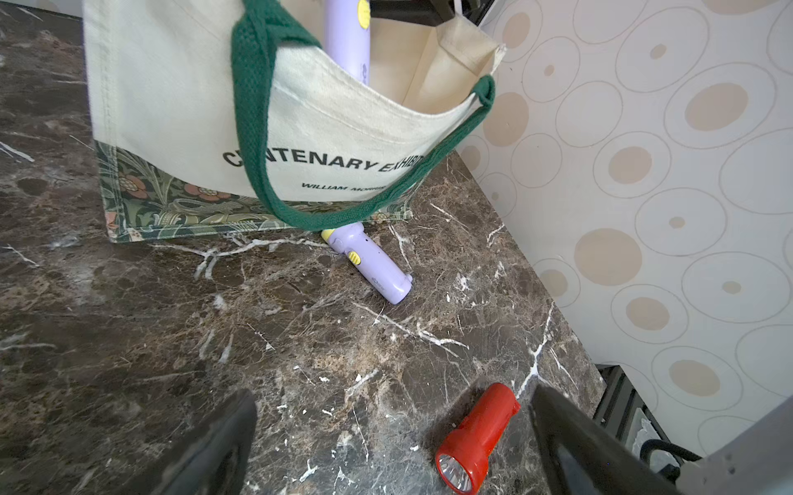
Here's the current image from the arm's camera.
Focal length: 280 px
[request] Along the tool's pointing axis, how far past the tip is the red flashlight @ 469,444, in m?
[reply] about 0.096 m
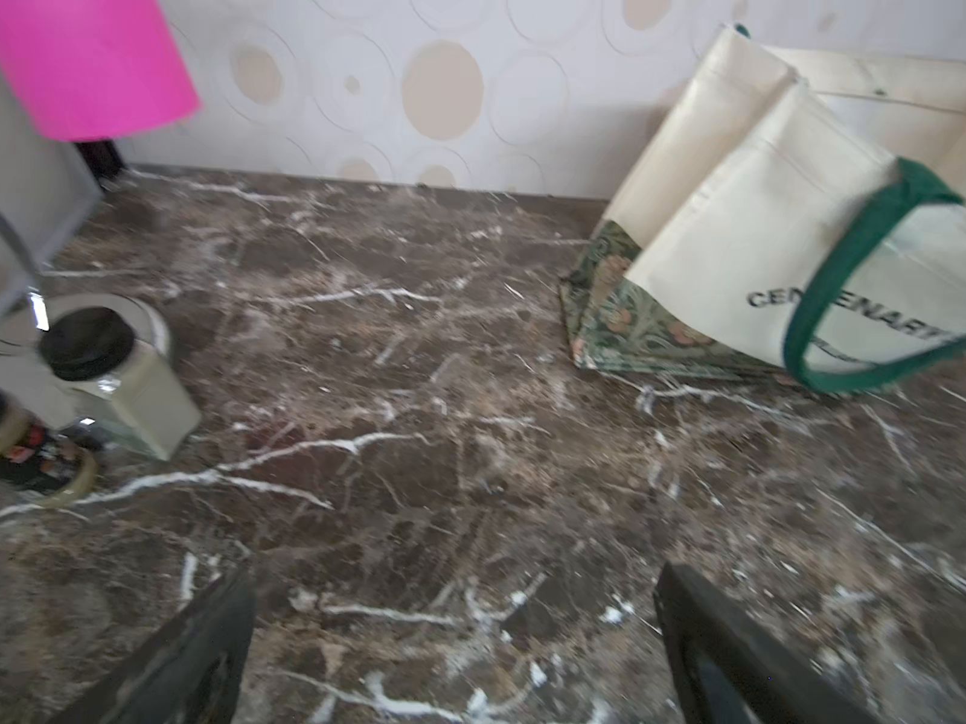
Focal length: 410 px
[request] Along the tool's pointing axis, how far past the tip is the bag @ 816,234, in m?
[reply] about 0.182 m
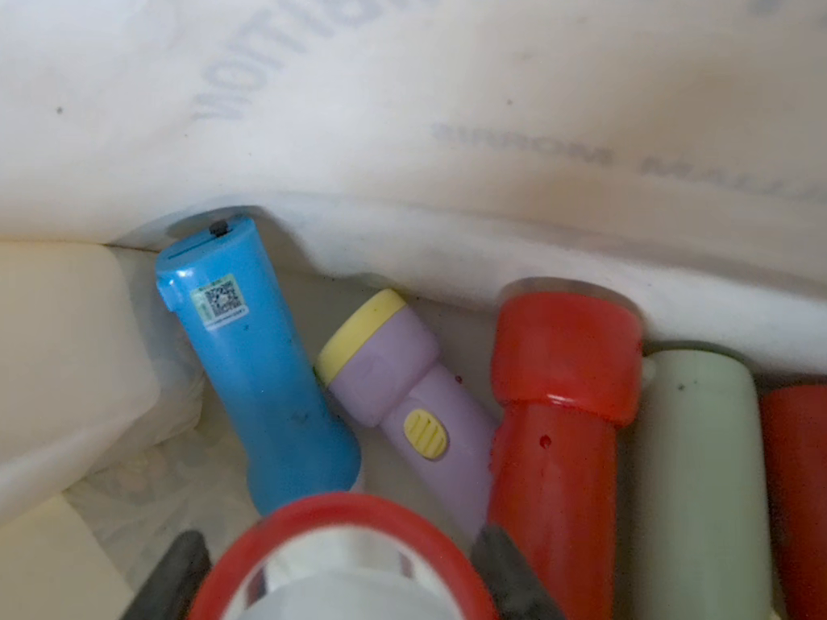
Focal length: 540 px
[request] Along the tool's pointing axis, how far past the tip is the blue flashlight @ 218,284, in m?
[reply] about 0.089 m
